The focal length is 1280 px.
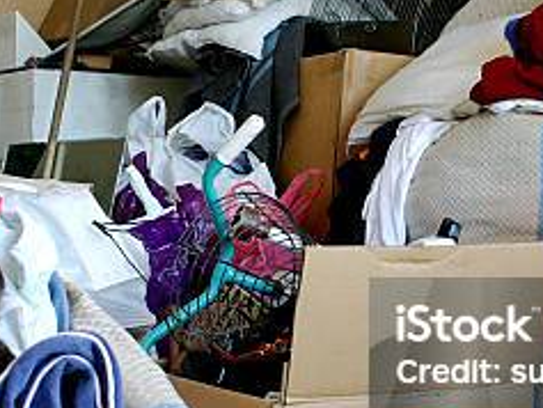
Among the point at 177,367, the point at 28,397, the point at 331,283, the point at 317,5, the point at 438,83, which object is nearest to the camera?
the point at 28,397

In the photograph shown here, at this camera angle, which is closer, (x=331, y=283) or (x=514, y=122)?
(x=331, y=283)

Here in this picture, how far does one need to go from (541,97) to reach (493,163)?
0.42ft

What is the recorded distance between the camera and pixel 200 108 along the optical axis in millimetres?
2772

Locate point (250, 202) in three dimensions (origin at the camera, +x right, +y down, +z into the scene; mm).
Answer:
(-32, -2, 1977)

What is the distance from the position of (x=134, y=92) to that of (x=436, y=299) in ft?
5.89

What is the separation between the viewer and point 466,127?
212 cm

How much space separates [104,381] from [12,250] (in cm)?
36

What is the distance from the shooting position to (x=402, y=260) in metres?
1.63

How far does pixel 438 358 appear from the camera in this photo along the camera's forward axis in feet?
5.47

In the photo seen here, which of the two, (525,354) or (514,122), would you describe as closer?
(525,354)

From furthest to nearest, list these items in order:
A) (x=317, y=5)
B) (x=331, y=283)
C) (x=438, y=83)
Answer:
(x=317, y=5) > (x=438, y=83) > (x=331, y=283)

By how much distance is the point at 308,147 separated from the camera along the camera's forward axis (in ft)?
8.96

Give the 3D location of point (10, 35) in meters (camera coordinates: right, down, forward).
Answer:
(-0.68, -0.44, 3.33)

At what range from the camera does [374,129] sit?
244 centimetres

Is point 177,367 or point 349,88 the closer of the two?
point 177,367

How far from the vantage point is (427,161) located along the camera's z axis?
215 cm

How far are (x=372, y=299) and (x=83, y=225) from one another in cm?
59

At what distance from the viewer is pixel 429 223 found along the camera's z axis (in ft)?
6.89

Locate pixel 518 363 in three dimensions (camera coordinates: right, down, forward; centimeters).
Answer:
(33, 21, 172)

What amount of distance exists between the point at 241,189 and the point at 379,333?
1.81 ft

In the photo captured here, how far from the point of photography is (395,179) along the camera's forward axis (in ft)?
7.06

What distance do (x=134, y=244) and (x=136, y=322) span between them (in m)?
0.14
